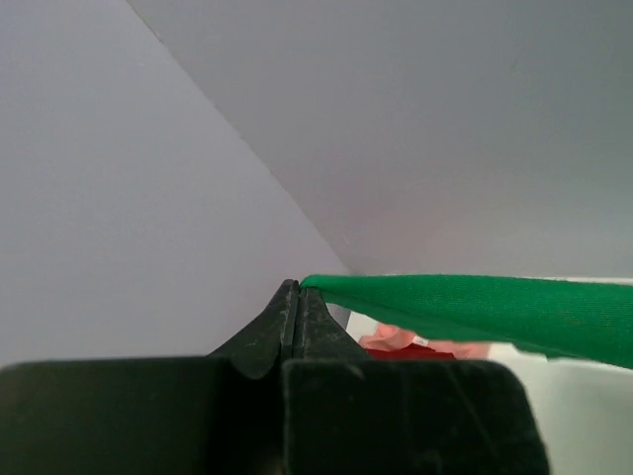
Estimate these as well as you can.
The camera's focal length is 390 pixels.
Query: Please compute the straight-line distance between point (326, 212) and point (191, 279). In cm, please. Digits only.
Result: 25.6
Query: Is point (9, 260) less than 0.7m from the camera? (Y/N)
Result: Y
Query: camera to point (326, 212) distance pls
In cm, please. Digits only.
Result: 63.5
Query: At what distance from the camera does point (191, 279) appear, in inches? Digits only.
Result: 18.3
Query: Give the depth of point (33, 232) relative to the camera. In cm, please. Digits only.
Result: 33.2
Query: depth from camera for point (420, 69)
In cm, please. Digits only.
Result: 38.4
